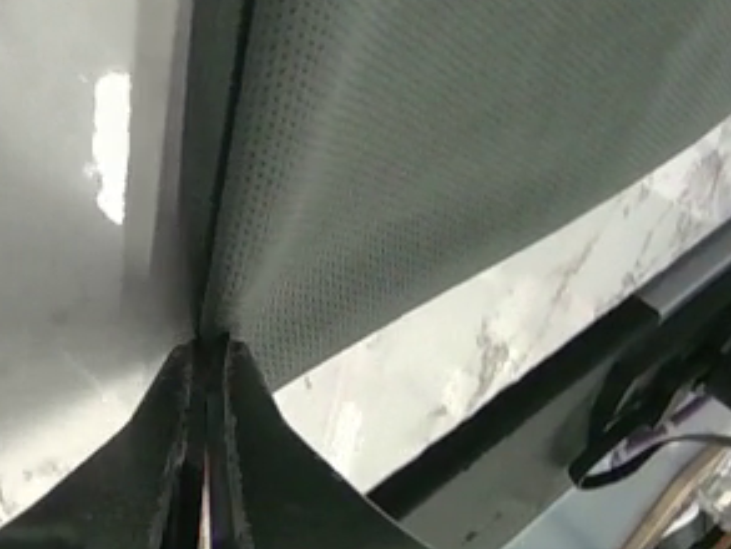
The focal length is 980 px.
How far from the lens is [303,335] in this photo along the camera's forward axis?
0.170 m

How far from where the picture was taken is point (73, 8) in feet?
0.327

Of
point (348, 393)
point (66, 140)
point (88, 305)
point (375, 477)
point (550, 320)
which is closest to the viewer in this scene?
point (66, 140)

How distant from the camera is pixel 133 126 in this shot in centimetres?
11.7

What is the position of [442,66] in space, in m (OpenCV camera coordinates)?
(0.011, -0.032, 0.152)

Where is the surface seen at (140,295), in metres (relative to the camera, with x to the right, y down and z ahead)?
(-0.033, 0.003, 0.140)

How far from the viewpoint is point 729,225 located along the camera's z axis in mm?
397

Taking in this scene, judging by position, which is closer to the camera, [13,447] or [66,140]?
[66,140]

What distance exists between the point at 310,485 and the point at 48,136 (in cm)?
4.9

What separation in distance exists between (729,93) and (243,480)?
0.721 feet

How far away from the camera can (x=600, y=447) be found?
1.354 feet

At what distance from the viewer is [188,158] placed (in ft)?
0.421

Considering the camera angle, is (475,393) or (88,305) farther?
(475,393)

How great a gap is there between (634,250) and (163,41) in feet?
0.774

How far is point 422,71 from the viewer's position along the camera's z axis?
0.149 meters

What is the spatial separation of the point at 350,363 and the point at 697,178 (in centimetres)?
15.9

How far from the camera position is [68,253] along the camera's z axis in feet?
0.402

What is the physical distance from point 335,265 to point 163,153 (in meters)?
0.046

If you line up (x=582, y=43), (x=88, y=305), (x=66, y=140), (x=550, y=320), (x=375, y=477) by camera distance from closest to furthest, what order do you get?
(x=66, y=140)
(x=88, y=305)
(x=582, y=43)
(x=375, y=477)
(x=550, y=320)

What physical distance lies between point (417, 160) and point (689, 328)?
0.282 m

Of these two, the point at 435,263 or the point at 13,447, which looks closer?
the point at 13,447

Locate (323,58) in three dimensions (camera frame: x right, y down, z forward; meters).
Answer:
(-0.006, -0.027, 0.124)

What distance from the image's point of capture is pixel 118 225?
0.415 ft
